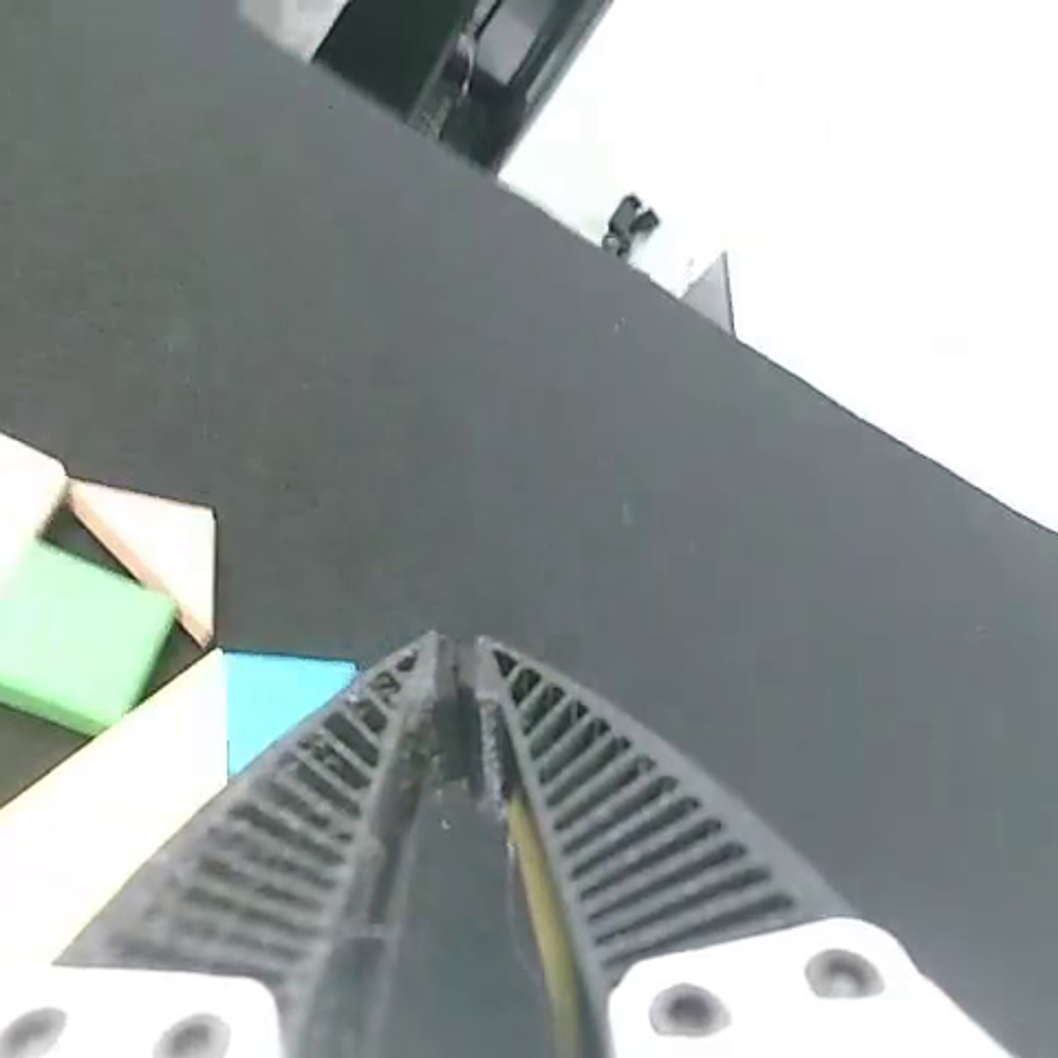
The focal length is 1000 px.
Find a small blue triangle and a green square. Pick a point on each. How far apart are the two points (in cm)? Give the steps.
Small blue triangle: at (272, 688), depth: about 23.8 cm
Green square: at (71, 638), depth: about 22.1 cm
Difference across the image: about 4.2 cm
Depth difference = 23.8 - 22.1 = 1.7 cm
Straight-line distance = sqrt(difference across the image^2 + depth difference^2) = sqrt(4.2^2 + 1.7^2) = 4.5 cm
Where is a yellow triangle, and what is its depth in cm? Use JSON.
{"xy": [3, 902], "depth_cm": 18.8}
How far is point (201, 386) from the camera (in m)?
0.291
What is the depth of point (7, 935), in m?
0.185
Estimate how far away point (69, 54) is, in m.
0.344
